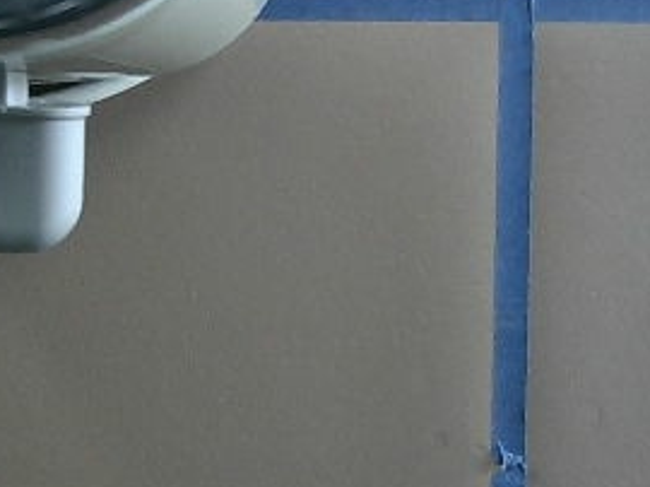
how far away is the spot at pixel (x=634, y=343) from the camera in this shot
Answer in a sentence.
As far as I can tell, the spot at pixel (x=634, y=343) is 33.7cm from the camera.

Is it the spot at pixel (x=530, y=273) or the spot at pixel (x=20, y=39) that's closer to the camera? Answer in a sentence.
Of the spot at pixel (x=530, y=273) and the spot at pixel (x=20, y=39), the shallower in depth is the spot at pixel (x=20, y=39).

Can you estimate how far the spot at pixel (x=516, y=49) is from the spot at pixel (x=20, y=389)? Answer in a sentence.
The vector from the spot at pixel (x=20, y=389) to the spot at pixel (x=516, y=49) has a length of 17.7cm.

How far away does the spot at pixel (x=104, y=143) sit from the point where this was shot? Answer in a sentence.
The spot at pixel (x=104, y=143) lies at roughly 32.5cm from the camera.

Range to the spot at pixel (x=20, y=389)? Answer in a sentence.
The spot at pixel (x=20, y=389) lies at roughly 33.3cm from the camera.

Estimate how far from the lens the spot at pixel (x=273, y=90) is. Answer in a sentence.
From the viewpoint of this photo, the spot at pixel (x=273, y=90) is 32.4cm away.

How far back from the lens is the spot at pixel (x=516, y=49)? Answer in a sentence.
The picture puts the spot at pixel (x=516, y=49) at a depth of 32.5cm.

